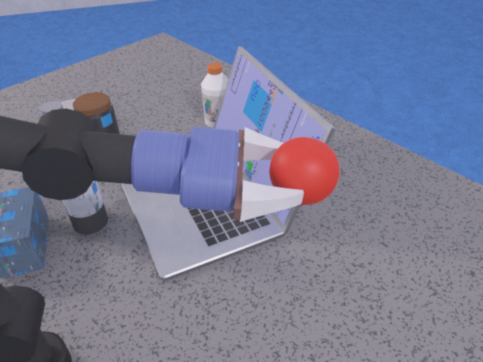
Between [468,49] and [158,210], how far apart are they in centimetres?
278.7

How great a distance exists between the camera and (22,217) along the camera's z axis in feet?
2.349

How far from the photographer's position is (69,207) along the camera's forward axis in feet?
2.455

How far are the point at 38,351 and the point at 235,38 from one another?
2895 mm

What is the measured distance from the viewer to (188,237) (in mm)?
757

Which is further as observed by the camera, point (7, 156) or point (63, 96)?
point (63, 96)

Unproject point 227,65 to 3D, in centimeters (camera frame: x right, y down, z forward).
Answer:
(-3.7, -31.1, 125.2)

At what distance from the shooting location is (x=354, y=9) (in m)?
3.527

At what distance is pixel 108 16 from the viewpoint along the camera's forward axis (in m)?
3.602

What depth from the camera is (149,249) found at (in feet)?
2.431

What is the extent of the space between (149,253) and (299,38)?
269.1 centimetres

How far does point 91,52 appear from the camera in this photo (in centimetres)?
310.2

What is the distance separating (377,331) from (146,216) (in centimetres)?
41.0

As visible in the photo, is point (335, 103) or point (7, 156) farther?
point (335, 103)

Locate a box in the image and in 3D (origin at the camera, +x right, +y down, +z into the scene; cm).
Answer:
(22, 232), at (-32.5, 7.7, 69.1)

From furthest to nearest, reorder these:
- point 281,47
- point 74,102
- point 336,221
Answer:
point 281,47 > point 74,102 > point 336,221

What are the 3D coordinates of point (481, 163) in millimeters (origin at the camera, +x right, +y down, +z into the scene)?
(1062, -78, 2061)

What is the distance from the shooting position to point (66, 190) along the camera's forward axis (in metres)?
0.430
